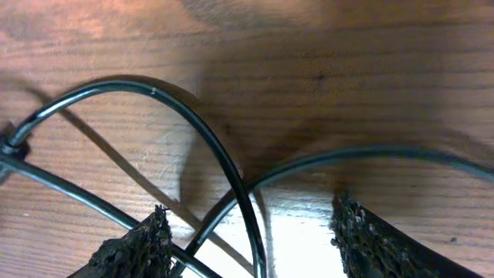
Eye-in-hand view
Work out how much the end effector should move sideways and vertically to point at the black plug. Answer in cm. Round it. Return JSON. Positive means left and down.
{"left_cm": 11, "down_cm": -2}
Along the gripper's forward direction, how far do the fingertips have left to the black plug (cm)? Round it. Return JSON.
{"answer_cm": 3}
